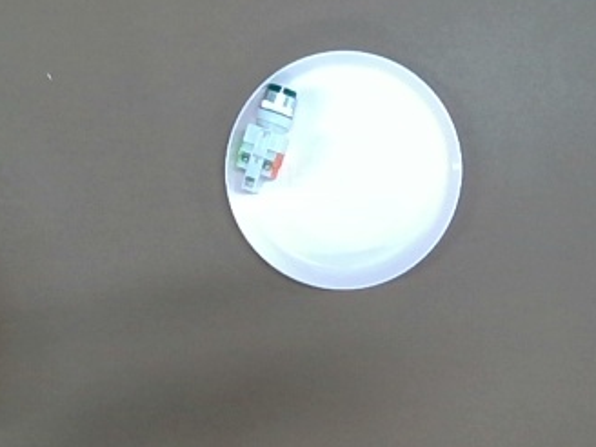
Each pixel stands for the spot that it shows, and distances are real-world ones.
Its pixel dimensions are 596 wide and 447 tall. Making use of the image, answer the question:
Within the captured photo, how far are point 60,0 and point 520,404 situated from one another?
49.6cm

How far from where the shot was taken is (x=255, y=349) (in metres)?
0.58

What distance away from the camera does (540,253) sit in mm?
558

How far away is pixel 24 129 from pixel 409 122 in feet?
1.03

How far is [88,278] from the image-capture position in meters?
0.59

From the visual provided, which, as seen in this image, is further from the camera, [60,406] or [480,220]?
[60,406]

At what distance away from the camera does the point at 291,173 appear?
0.57 meters

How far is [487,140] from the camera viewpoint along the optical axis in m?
0.56

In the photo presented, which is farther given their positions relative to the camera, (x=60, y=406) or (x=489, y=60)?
(x=60, y=406)

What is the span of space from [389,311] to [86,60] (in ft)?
1.04

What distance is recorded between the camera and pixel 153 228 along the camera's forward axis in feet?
1.92

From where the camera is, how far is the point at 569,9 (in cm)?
54.4

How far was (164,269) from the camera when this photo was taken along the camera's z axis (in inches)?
23.10

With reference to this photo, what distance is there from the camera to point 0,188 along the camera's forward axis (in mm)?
594

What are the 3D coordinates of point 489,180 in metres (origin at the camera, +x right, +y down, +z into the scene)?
(0.152, -0.033, 0.558)

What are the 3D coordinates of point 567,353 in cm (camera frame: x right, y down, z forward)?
(22.1, 10.6, 56.2)

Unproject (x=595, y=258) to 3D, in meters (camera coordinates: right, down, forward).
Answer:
(0.238, 0.029, 0.555)

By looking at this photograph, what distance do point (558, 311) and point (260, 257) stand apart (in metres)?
0.25

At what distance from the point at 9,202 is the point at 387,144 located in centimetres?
31.7

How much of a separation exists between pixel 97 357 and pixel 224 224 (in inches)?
6.29
